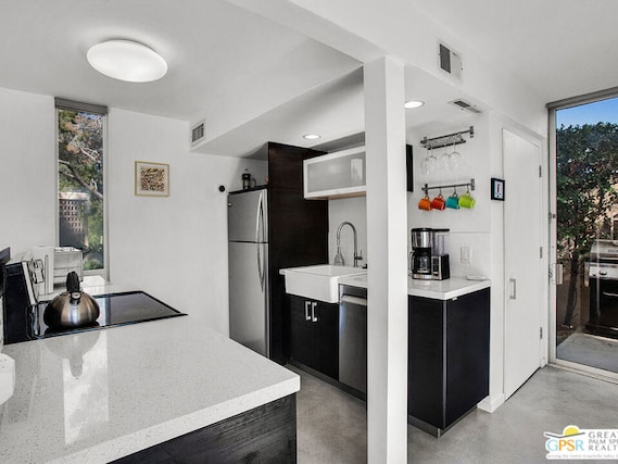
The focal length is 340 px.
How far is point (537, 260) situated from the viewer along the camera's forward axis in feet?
10.3

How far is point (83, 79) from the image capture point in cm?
252

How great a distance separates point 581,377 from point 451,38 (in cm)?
295

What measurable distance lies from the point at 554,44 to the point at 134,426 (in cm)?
291

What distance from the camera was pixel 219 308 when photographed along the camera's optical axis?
3.75 metres

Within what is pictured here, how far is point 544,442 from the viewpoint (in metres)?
2.13

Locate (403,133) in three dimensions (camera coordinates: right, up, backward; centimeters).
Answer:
(47, 50, -176)

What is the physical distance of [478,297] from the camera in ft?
7.90

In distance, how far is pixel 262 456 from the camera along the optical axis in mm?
903

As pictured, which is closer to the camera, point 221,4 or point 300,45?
point 221,4

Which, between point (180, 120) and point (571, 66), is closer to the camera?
point (571, 66)

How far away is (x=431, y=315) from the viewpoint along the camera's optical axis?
7.00 feet

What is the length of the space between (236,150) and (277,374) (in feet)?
9.61

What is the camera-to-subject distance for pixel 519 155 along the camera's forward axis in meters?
2.89

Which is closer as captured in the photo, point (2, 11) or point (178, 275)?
point (2, 11)

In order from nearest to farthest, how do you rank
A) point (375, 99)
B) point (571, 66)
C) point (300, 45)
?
point (375, 99) → point (300, 45) → point (571, 66)

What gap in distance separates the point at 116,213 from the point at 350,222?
7.35 feet

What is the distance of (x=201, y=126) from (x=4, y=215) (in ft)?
5.74

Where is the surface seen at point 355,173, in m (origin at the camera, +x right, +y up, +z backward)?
(0.39, 0.50, -2.96)

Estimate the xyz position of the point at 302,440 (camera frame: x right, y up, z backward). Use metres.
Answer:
(-0.04, -1.31, -2.16)

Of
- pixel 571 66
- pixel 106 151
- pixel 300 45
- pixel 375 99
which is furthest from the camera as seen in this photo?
pixel 106 151

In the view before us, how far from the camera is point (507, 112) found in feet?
8.66

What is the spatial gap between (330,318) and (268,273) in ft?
2.53
